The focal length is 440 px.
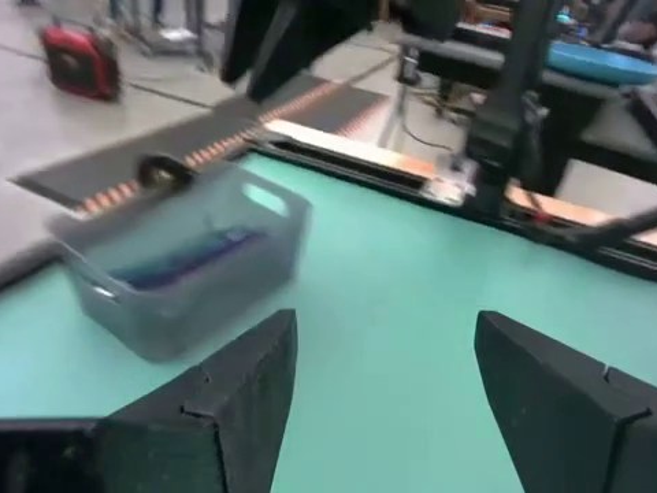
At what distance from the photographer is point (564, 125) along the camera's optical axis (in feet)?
2.659

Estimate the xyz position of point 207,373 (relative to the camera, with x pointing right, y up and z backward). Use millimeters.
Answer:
(-19, -20, -72)

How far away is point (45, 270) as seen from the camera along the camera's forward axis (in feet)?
1.381

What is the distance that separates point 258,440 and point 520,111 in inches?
19.71

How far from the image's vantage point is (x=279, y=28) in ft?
0.748

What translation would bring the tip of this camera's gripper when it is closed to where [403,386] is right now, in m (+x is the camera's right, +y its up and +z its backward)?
(0.045, -0.093, -0.245)

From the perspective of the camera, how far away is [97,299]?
35.7 cm

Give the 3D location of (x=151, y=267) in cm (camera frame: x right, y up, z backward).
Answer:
(-16.9, -2.0, -43.1)

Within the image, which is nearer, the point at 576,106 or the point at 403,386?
the point at 403,386

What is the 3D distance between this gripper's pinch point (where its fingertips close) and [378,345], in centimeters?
29.1

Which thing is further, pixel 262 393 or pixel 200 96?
pixel 200 96

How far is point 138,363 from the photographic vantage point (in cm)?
34.6

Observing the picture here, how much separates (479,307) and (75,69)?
10.493 ft

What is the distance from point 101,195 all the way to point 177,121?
0.929 m

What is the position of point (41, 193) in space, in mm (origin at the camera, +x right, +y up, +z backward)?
(-1277, 234, -2024)

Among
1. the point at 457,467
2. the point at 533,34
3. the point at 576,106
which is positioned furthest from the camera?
the point at 576,106

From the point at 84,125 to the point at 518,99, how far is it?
108.04 inches

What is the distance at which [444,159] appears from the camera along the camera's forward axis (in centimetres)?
69.7

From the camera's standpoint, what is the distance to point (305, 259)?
48.6 centimetres

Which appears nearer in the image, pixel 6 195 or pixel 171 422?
pixel 171 422

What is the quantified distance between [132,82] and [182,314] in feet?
11.212

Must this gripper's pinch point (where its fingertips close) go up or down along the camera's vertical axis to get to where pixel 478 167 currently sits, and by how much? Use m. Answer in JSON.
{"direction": "up", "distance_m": 0.121}

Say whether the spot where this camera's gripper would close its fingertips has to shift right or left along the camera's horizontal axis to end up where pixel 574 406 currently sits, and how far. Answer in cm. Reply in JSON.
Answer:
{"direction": "right", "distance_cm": 2.3}

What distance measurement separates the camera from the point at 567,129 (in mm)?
814

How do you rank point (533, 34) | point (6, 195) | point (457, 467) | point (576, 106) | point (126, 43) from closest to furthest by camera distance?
point (457, 467), point (533, 34), point (576, 106), point (6, 195), point (126, 43)

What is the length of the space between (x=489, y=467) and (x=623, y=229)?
36.4 centimetres

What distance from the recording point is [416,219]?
1.905 feet
